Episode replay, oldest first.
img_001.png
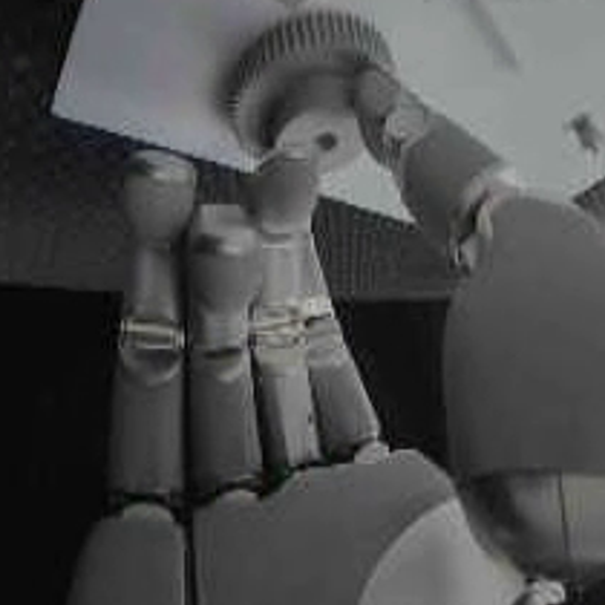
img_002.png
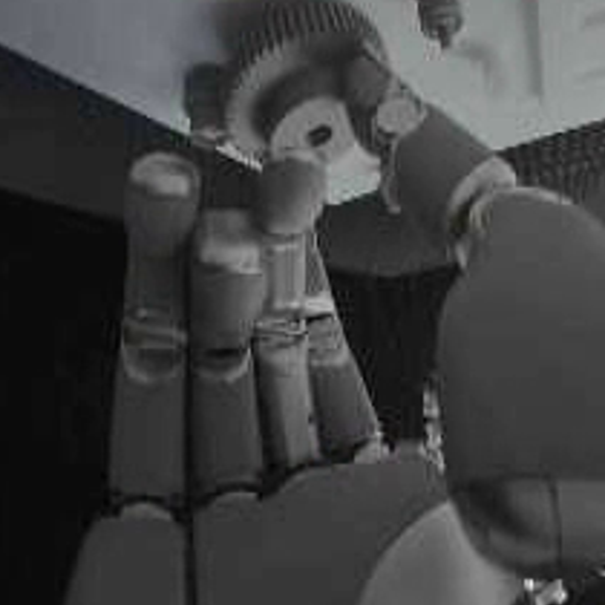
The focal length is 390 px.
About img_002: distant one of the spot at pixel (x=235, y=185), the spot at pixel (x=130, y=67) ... The spot at pixel (x=235, y=185).
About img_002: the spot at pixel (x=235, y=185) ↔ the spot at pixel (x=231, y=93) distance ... 0.13 m.
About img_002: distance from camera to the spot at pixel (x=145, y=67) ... 0.13 m.
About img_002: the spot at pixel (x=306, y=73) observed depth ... 0.11 m.
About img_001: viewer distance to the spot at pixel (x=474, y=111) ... 0.16 m.
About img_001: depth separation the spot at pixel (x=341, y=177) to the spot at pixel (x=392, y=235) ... 0.09 m.
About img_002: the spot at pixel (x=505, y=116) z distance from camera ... 0.18 m.
